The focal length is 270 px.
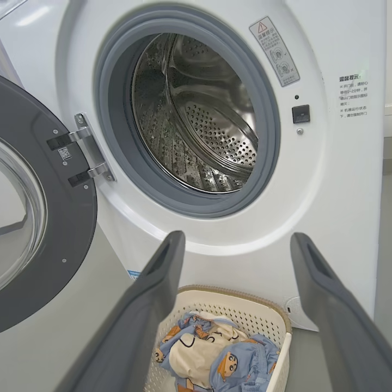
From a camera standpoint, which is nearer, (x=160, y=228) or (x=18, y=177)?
(x=18, y=177)

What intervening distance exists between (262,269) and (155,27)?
41.9 centimetres

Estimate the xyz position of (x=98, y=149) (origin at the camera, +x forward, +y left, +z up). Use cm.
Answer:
(51.9, 18.4, 8.8)

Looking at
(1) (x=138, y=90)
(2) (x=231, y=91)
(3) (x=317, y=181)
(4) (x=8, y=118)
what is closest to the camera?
(3) (x=317, y=181)

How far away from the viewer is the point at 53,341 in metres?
0.756

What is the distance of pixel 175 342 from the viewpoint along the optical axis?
1.699 feet

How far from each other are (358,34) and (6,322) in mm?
684

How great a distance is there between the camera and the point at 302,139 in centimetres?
33.7

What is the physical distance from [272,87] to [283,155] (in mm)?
94

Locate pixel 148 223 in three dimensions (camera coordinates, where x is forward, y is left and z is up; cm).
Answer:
(57.9, 10.1, -6.0)

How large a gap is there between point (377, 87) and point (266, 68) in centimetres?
12.6

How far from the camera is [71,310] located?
850 millimetres

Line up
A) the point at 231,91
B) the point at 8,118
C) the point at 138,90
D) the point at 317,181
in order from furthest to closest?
1. the point at 231,91
2. the point at 138,90
3. the point at 8,118
4. the point at 317,181

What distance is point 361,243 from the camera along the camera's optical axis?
35.2cm

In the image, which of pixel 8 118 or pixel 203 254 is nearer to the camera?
pixel 8 118

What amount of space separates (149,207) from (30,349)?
1.867 feet

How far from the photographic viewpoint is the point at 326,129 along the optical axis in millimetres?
307

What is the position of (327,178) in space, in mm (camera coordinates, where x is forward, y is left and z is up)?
(329, -172, 23)

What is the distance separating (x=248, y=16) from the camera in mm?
292

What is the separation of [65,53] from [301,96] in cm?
38.4

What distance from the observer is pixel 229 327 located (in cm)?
53.7

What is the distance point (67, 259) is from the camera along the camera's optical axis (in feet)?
1.751

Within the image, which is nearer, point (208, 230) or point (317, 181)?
point (317, 181)
